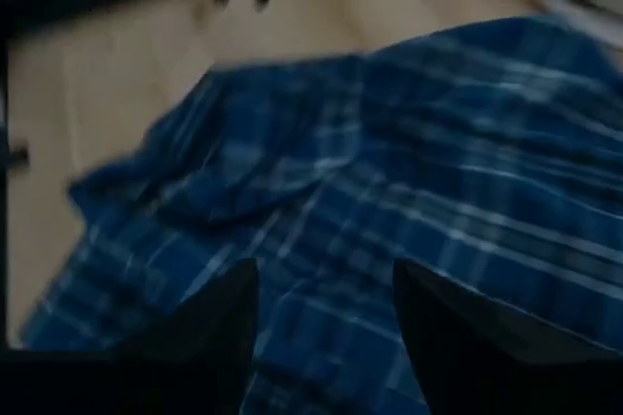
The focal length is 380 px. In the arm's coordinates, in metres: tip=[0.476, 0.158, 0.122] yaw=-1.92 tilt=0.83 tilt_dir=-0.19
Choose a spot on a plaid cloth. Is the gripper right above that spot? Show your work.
Plaid cloth: pixel (450, 150)
Going straight down, the gripper lands at: (345, 333)
Offset right in the image ≈ 0.081 m
Offset up in the image ≈ 0.121 m
Image right, in the arm's axes = (cos(yaw), sin(yaw)) = (cos(-1.92), sin(-1.92)) = (-0.342, -0.940)
Image up, in the arm's axes = (-sin(yaw), cos(yaw)) = (0.940, -0.342)
Move = offset right · image right + offset up · image up = 0.081 · (-0.342, -0.940) + 0.121 · (0.940, -0.342) = (0.086, -0.118) m
Goal = tip + move = (0.476, 0.158) + (0.086, -0.118) = (0.562, 0.040) m
Distance to move = √(0.086² + (-0.118)²) = 0.146 m
Lined up (within 0.02 m)? 0.146 ≥ 0.02, so no
